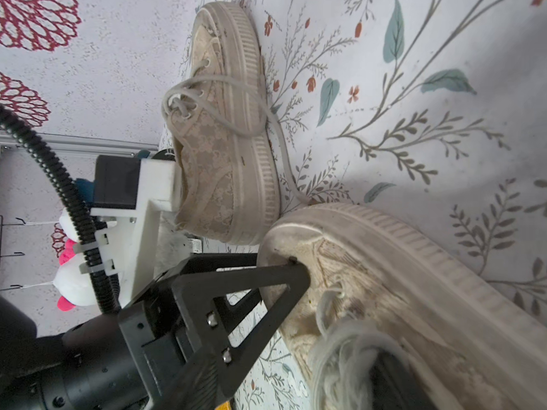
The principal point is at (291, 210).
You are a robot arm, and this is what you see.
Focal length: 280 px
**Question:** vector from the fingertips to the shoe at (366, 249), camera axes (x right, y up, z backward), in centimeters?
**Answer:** (3.4, 3.1, -3.6)

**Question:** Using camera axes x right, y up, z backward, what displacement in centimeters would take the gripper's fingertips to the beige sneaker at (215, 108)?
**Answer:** (-7.1, 13.3, -15.5)

